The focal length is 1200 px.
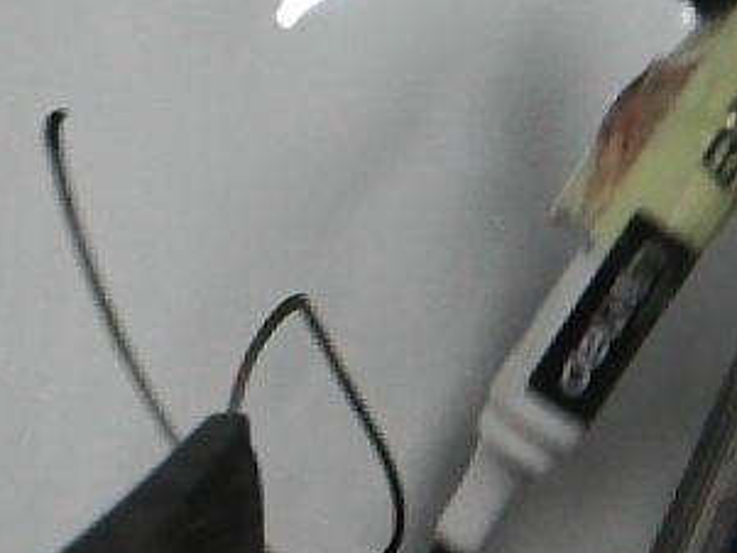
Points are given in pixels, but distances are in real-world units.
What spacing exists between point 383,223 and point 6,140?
0.085 m

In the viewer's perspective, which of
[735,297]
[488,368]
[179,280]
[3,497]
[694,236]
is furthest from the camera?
[735,297]

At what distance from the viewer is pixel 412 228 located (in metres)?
0.282

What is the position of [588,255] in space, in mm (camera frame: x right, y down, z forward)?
(29, -3, 158)

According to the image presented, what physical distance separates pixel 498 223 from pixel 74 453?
0.395ft

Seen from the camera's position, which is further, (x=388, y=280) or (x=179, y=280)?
(x=388, y=280)

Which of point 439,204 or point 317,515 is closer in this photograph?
point 317,515

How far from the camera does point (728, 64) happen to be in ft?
0.536

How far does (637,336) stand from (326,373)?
112 millimetres

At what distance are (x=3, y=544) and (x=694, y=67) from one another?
0.135 metres

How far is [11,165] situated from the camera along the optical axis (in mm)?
226

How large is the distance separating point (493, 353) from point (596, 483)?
0.044 metres

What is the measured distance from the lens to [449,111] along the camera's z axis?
29.7 cm

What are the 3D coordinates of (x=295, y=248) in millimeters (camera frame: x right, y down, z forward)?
(-15, -6, 260)

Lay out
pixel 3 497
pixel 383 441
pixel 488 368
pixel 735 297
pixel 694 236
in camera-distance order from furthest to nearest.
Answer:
1. pixel 735 297
2. pixel 488 368
3. pixel 383 441
4. pixel 3 497
5. pixel 694 236

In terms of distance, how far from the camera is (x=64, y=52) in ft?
0.777

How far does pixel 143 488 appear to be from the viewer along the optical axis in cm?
9.9

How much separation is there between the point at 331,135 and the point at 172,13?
0.143 feet

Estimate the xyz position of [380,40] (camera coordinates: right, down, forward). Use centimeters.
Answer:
(0.3, -5.7, 28.8)

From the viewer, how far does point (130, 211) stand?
0.239 m

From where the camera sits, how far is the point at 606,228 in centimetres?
16.0

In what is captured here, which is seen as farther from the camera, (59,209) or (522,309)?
(522,309)

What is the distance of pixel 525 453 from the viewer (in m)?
0.157
